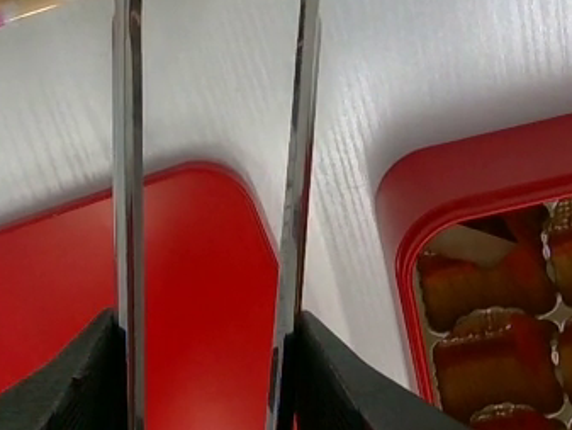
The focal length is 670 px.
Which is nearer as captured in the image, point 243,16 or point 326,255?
point 243,16

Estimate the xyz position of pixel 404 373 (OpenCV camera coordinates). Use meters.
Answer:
(0.052, 0.069, 0.295)

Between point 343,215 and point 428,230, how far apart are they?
0.209ft

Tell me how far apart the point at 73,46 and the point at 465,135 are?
0.15m

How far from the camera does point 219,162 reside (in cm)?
25.7

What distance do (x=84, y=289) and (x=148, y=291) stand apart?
2.8 centimetres

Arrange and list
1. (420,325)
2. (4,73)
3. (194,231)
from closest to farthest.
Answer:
(420,325) → (4,73) → (194,231)

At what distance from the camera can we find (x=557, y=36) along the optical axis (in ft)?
0.79

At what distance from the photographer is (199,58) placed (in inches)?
9.48

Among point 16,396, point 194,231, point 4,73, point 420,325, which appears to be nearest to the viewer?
point 16,396

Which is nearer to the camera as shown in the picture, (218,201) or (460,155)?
(460,155)

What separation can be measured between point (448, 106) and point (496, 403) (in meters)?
0.11

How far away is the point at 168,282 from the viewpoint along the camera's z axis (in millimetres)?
276

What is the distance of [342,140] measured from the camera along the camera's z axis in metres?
0.25

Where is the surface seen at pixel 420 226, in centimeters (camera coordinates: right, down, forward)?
(4.0, 0.4, 20.7)

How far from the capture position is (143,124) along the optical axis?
0.25 m

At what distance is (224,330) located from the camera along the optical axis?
0.937ft

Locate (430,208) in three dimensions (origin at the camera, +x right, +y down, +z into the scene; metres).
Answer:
(0.044, -0.002, 0.210)

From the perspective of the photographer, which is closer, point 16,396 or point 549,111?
point 16,396

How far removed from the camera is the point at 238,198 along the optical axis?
26.0 centimetres

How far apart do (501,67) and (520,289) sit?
0.255 feet

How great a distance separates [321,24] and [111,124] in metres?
0.09

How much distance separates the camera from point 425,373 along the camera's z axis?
22.5cm
